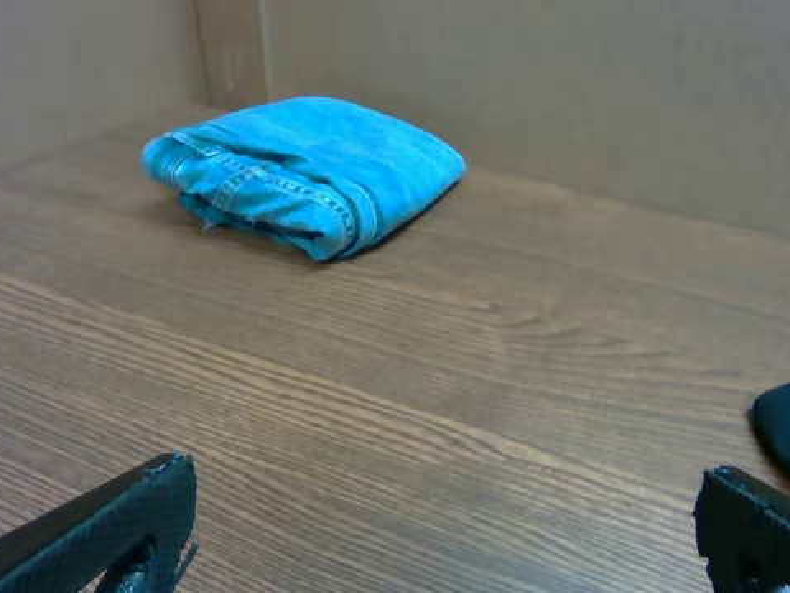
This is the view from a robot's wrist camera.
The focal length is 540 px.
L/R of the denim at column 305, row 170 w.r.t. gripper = left
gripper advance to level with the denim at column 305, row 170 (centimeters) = 35.8
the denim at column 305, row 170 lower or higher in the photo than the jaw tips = higher
